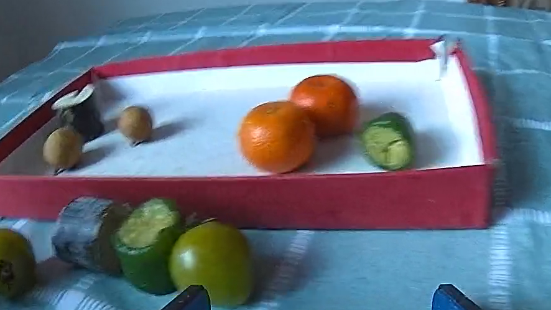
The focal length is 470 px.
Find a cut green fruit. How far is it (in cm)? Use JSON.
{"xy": [387, 136], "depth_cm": 24.7}
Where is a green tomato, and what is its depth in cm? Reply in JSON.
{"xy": [210, 254], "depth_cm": 17.2}
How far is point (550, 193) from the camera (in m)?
0.227
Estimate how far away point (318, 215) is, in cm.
21.4
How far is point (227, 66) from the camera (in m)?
0.375
